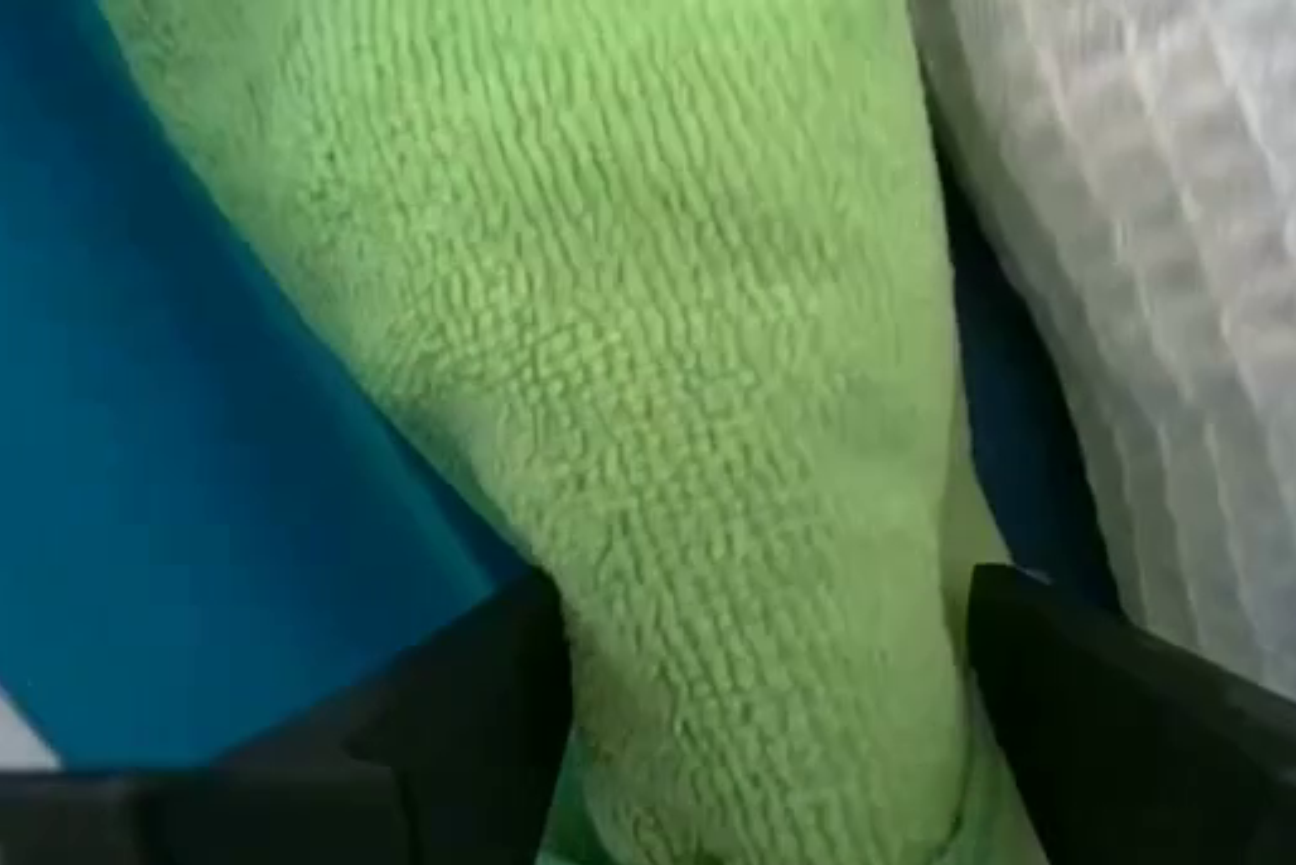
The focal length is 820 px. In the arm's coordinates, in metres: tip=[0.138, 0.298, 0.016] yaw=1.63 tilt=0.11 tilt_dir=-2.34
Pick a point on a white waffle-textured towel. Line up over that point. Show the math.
White waffle-textured towel: at (1272, 329)
Spot straight below the gripper: (791, 592)
Offset right in the image ≈ 0.050 m
Offset up in the image ≈ 0.036 m
Image right, in the arm's axes = (cos(yaw), sin(yaw)) = (cos(1.63), sin(1.63)) = (-0.059, 0.998)
Image up, in the arm's axes = (-sin(yaw), cos(yaw)) = (-0.998, -0.059)
Move = offset right * image right + offset up * image up = 0.050 * (-0.059, 0.998) + 0.036 * (-0.998, -0.059) = (-0.039, 0.048) m
Target = tip + move = (0.138, 0.298) + (-0.039, 0.048) = (0.099, 0.346) m
Distance to move = sqrt((-0.039)^2 + 0.048^2) = 0.062 m
Lined up before the move (within 0.02 m)? 0.062 >= 0.02, so no
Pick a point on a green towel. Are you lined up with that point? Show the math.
Green towel: at (714, 432)
Spot straight below the gripper: (791, 592)
Offset right in the image ≈ -0.009 m
Offset up in the image ≈ 0.027 m
Image right, in the arm's axes = (cos(yaw), sin(yaw)) = (cos(1.63), sin(1.63)) = (-0.059, 0.998)
Image up, in the arm's axes = (-sin(yaw), cos(yaw)) = (-0.998, -0.059)
Move = offset right * image right + offset up * image up = -0.009 * (-0.059, 0.998) + 0.027 * (-0.998, -0.059) = (-0.026, -0.011) m
Target = tip + move = (0.138, 0.298) + (-0.026, -0.011) = (0.112, 0.287) m
Distance to move = sqrt((-0.026)^2 + (-0.011)^2) = 0.028 m
Lined up (within 0.02 m)? 0.028 >= 0.02, so no
